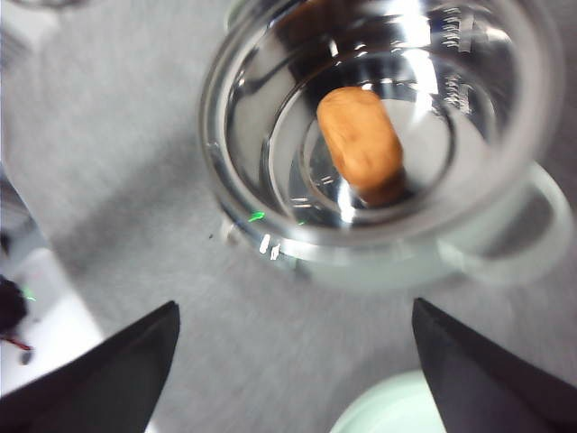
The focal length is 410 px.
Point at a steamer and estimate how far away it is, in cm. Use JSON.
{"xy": [261, 171], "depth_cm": 33.1}
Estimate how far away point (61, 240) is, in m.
0.49
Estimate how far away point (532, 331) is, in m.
0.31
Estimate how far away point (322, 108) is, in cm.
32.1
